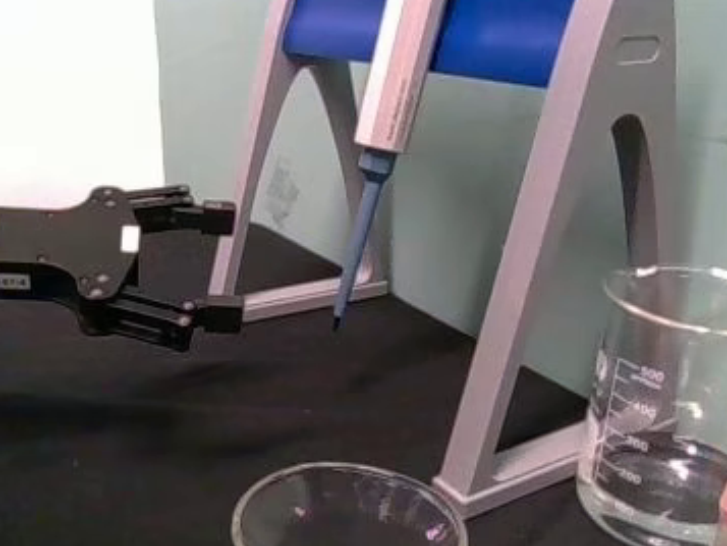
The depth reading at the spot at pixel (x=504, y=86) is 56.6 centimeters.
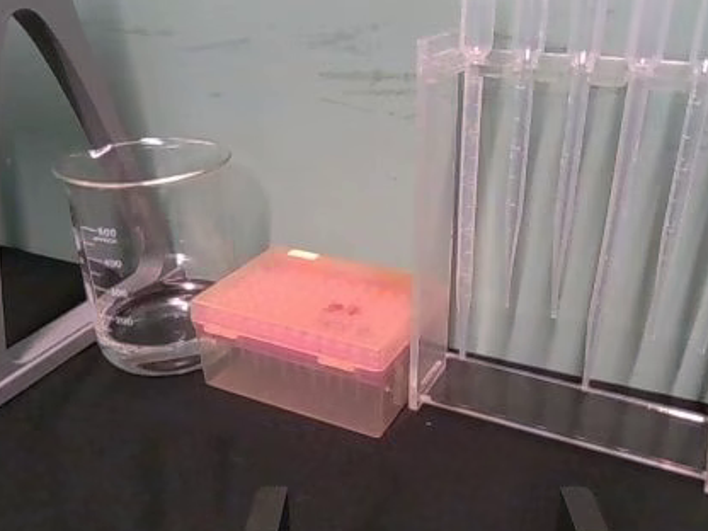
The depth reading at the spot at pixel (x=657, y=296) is 33.5 centimeters.
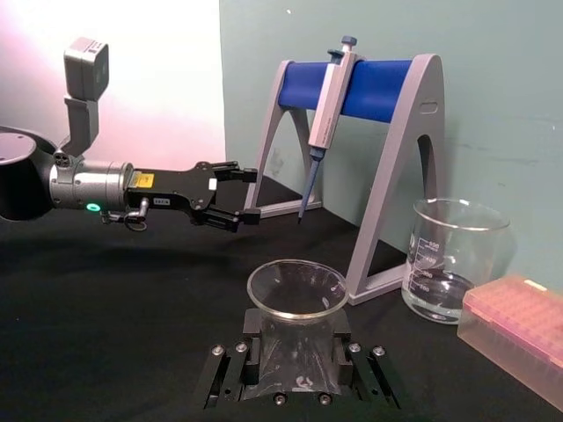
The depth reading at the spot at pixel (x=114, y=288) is 42.2 centimeters.
